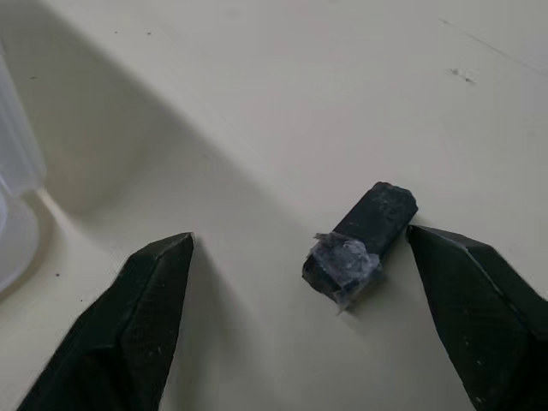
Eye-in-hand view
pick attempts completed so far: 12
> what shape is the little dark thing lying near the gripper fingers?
a small rectangular block
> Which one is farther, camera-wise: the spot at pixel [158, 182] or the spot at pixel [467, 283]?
spot at pixel [158, 182]
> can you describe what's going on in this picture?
two dark gripper fingers reach in from the bottom over a pale, lightly marked surface. a small dark block with a translucent, ragged-edged patch on one end lies between them, close to the right finger. part of a translucent whitish object shows at the left edge, with a soft shadow beside it.
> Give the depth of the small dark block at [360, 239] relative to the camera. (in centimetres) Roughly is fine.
9
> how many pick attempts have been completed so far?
12 pick attempts have been completed so far.
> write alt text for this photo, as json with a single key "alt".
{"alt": "two dark gripper fingers over a pale surface with a small dark block between them"}
